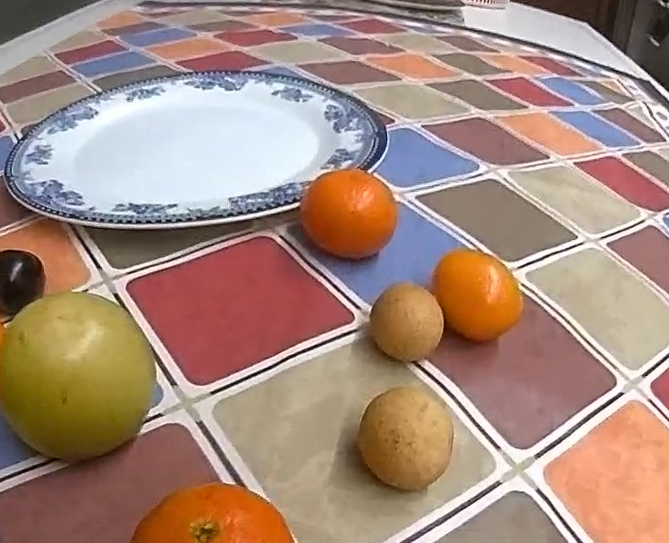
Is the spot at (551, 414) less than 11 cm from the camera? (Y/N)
N
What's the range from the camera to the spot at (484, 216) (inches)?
Roughly 11 in.
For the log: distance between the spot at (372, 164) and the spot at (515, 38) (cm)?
~57 cm
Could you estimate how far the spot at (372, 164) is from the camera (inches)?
11 in.
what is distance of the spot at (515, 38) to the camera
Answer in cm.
The spot at (515, 38) sits about 71 cm away.
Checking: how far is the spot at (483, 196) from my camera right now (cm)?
Looks like 30 cm.
